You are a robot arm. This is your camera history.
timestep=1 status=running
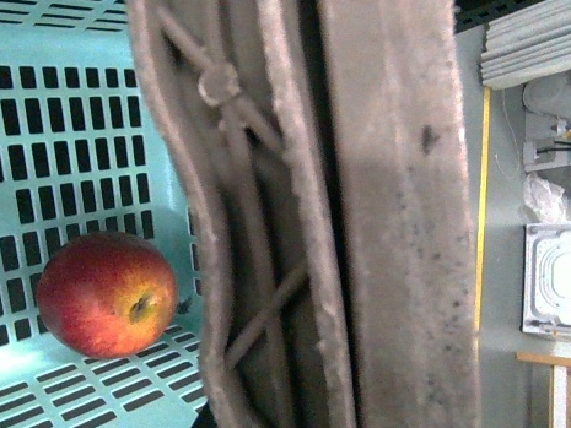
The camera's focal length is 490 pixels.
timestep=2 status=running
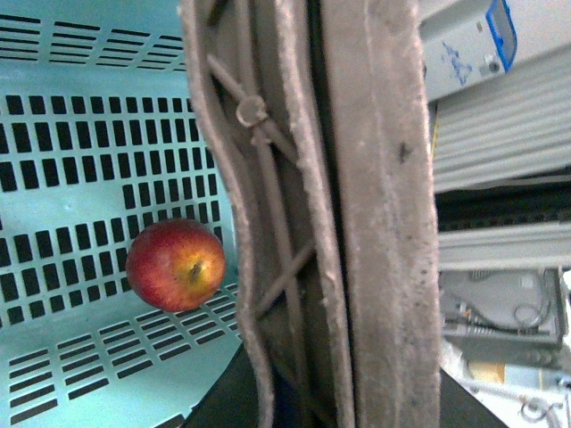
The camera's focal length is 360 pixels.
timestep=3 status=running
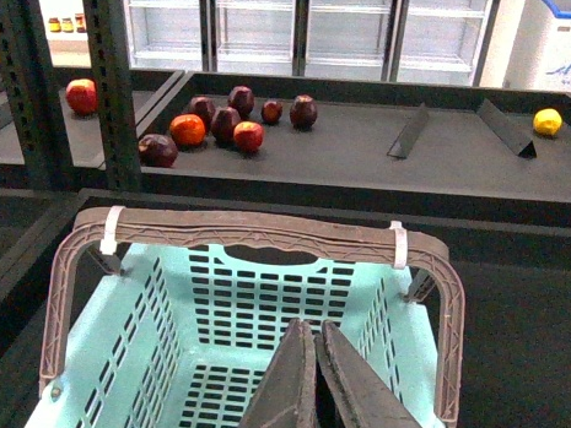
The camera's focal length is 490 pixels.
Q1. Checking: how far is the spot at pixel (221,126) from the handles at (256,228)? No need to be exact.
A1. About 949 millimetres.

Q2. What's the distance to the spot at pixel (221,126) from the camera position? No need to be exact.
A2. About 1243 millimetres.

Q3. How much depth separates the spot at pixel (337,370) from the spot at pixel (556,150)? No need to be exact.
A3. About 1219 millimetres.

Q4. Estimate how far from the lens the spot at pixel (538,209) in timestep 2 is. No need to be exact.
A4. About 630 millimetres.

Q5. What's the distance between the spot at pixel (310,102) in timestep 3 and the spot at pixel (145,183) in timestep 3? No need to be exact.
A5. About 567 millimetres.

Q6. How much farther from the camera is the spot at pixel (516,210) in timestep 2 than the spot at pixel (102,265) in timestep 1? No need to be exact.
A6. 402 millimetres.

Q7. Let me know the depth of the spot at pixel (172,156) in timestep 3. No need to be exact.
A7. About 1089 millimetres.

